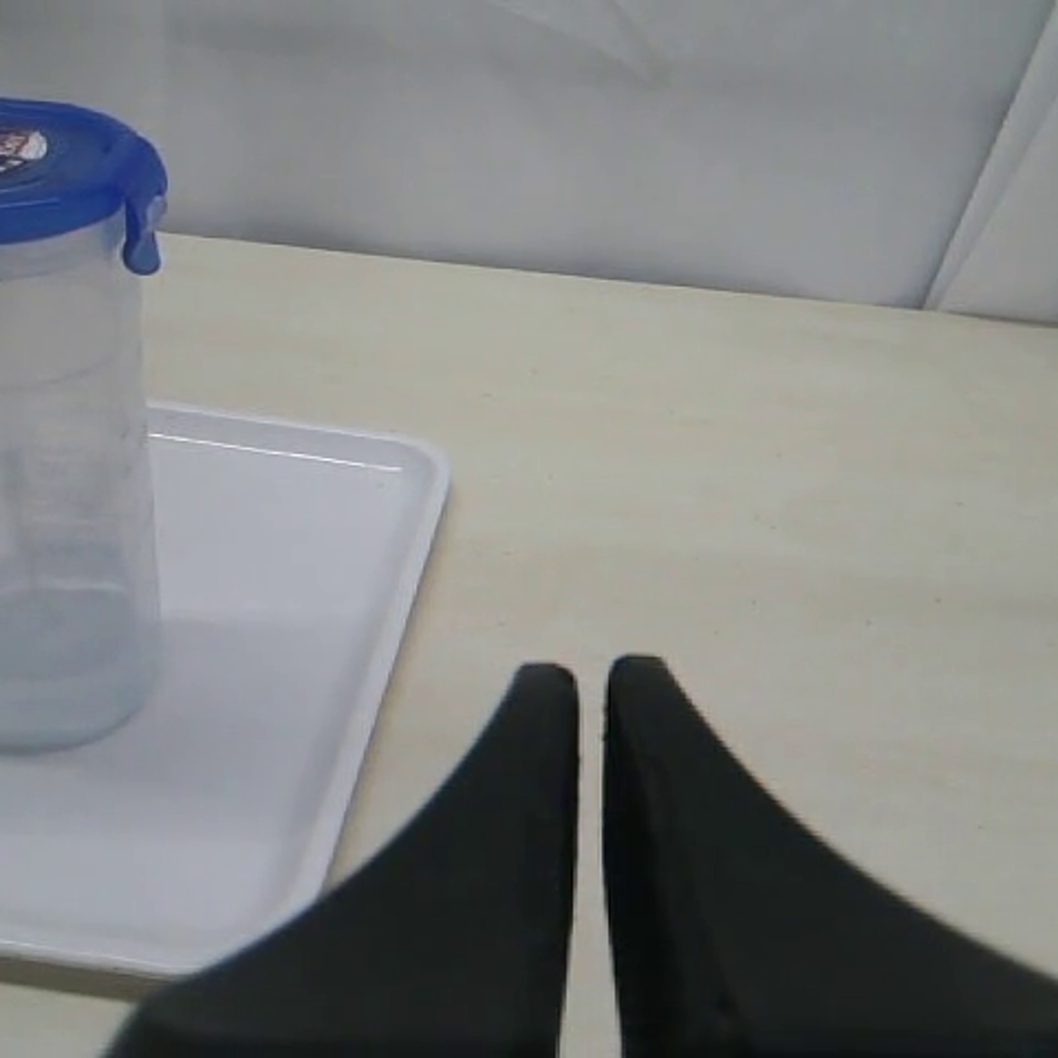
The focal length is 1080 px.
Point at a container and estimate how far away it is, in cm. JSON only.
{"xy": [29, 488], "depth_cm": 29.4}
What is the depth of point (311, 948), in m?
0.06
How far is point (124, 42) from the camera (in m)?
0.64
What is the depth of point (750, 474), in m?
0.54
